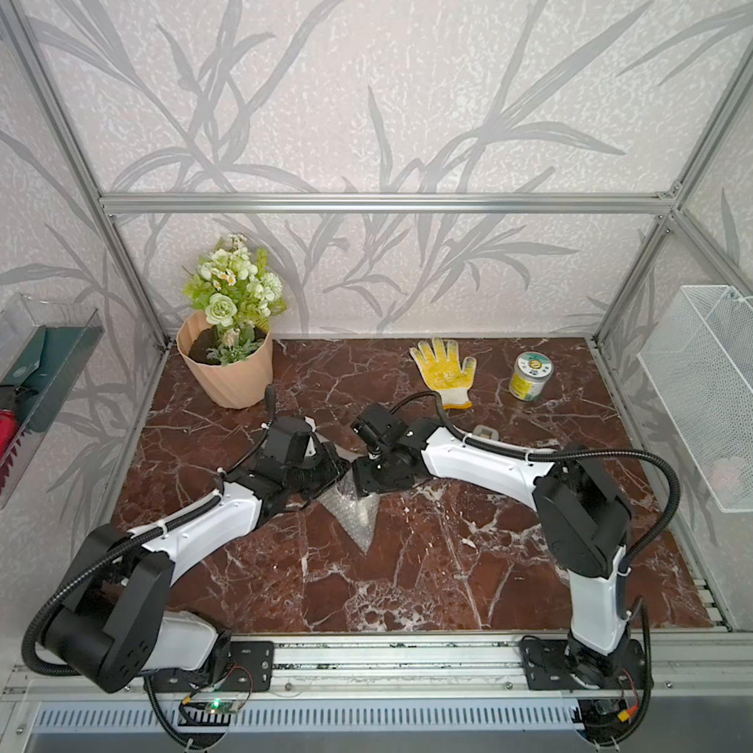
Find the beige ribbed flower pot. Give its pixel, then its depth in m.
(243, 385), 0.983 m
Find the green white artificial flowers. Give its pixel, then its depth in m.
(233, 283), 0.917 m
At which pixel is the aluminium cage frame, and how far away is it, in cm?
(113, 206), 94.9 cm
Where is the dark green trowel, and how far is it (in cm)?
(47, 365), 73.6 cm
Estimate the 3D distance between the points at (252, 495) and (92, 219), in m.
0.72
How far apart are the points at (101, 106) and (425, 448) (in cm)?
83.4
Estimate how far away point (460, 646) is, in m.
0.78
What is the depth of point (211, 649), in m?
0.64
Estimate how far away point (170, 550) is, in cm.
47.0
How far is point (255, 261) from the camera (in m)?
0.96
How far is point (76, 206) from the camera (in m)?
0.92
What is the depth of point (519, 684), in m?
0.74
